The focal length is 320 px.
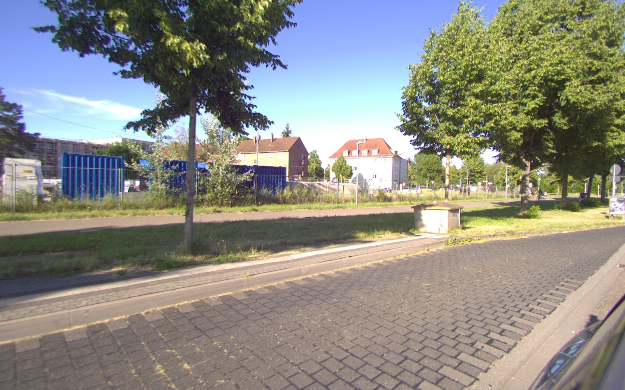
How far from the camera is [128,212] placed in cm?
1364

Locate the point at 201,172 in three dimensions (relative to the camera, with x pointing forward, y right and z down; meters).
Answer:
(17.89, -5.93, -1.03)

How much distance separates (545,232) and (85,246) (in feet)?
43.8

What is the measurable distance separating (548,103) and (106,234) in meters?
20.8

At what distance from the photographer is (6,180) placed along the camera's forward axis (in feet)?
43.4

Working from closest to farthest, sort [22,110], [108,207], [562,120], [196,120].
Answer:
1. [196,120]
2. [108,207]
3. [562,120]
4. [22,110]

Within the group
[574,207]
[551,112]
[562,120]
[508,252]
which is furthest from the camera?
[574,207]

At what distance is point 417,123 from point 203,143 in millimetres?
11502

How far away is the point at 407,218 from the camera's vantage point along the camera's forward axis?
48.3 ft

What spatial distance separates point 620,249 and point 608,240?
1.50 metres

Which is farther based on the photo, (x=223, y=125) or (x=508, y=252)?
(x=508, y=252)

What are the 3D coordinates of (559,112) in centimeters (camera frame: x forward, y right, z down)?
(1656, 1285, -390)

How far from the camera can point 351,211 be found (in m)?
18.3

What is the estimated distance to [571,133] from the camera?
815 inches

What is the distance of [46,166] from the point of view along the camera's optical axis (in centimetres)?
1259

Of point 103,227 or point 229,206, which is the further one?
point 229,206

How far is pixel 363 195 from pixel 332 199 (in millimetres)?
3379

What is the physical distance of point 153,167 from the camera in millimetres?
16533

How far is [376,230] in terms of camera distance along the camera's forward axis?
30.3ft

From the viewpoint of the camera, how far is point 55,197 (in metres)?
14.3

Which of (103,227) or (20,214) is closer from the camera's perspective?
(103,227)

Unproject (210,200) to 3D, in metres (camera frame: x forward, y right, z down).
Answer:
(17.29, -5.24, 0.49)

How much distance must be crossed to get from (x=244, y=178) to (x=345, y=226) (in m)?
9.49
